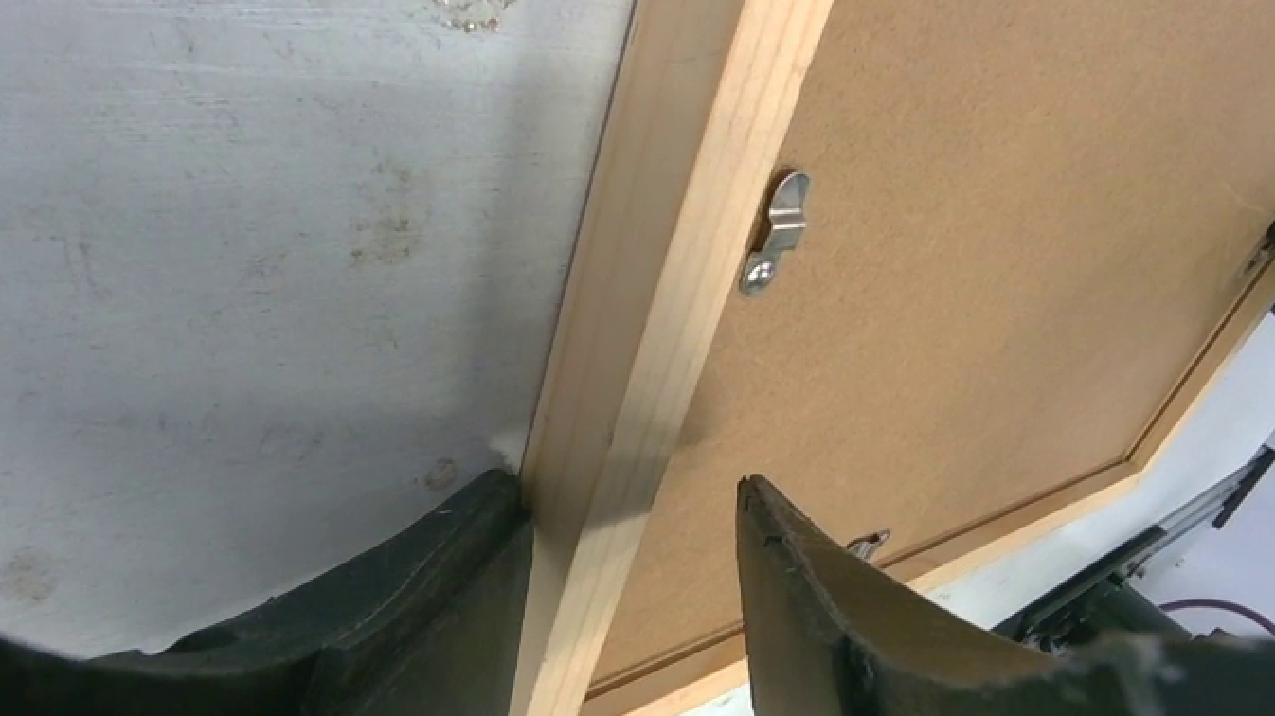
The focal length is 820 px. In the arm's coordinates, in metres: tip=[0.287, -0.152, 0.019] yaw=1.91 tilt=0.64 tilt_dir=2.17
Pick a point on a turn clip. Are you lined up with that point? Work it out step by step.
Turn clip: pixel (781, 232)
Going straight down, the gripper lands at: (626, 488)
Offset right in the image ≈ 0.033 m
Offset up in the image ≈ 0.041 m
Image right, in the arm's axes = (cos(yaw), sin(yaw)) = (cos(1.91), sin(1.91)) = (-0.333, 0.943)
Image up, in the arm's axes = (-sin(yaw), cos(yaw)) = (-0.943, -0.333)
Move = offset right * image right + offset up * image up = 0.033 * (-0.333, 0.943) + 0.041 * (-0.943, -0.333) = (-0.050, 0.017) m
New position = tip + move = (0.287, -0.152) + (-0.050, 0.017) = (0.237, -0.135) m
Length of the move = sqrt((-0.050)^2 + 0.017^2) = 0.053 m
Lined up (within 0.02 m)? 0.053 >= 0.02, so no
